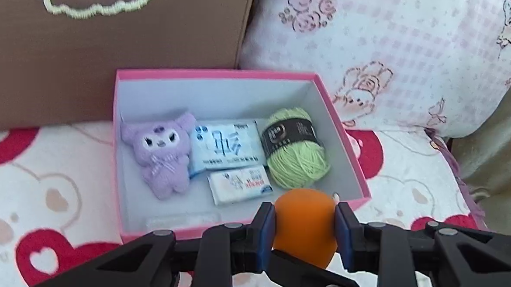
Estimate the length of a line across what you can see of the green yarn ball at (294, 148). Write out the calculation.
Real size ≈ 7.5 cm
Opposite edges: (266, 157), (318, 141)
Size in pixels = √((318 - 266)² + (157 - 141)²) = 54 px
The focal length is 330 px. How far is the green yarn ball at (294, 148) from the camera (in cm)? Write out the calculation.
Depth = focal length · real size / size in pixels = 330 · 7.5 / 54 = 45.8 cm
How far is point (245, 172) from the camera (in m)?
0.438
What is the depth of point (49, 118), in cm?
34.6
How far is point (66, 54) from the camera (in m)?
0.299
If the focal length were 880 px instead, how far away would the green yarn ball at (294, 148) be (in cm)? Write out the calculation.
Depth = focal length · real size / size in pixels = 880 · 7.5 / 54 = 122.2 cm
